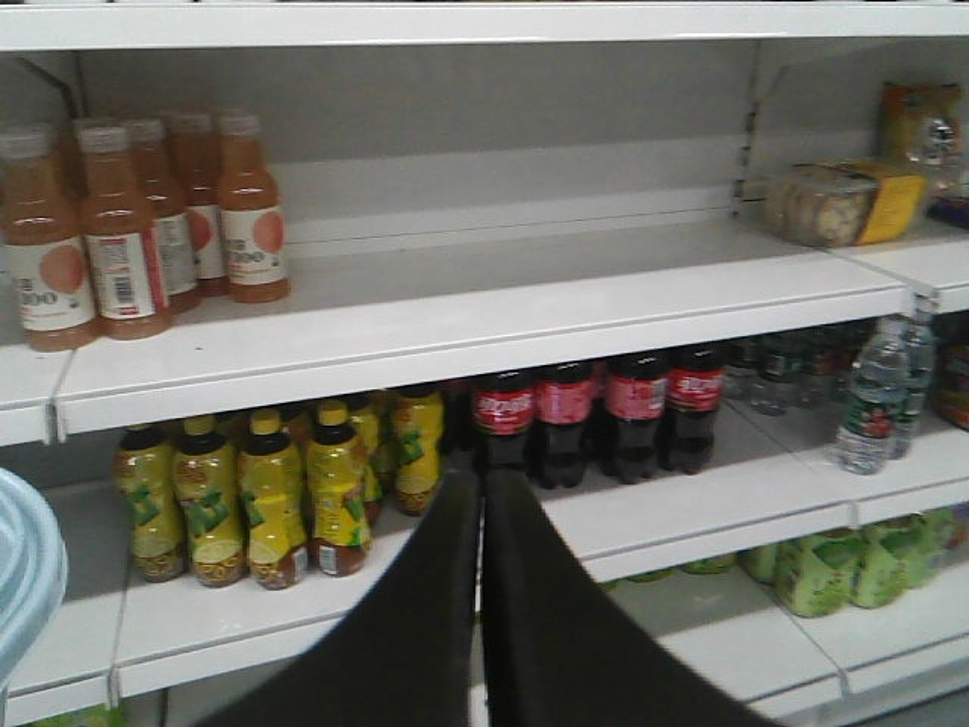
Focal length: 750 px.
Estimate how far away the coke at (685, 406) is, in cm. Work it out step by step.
True size ≈ 6.7 cm
Opposite edges: (666, 403), (716, 411)
Size in the image = √((716 − 666)² + (411 − 403)²) = 51 px
Depth = focal length × true size ÷ size in the image = 750 × 6.7 ÷ 51 = 98.5 cm
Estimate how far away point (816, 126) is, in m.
1.133
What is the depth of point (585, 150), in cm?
104.1
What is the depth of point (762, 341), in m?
1.168
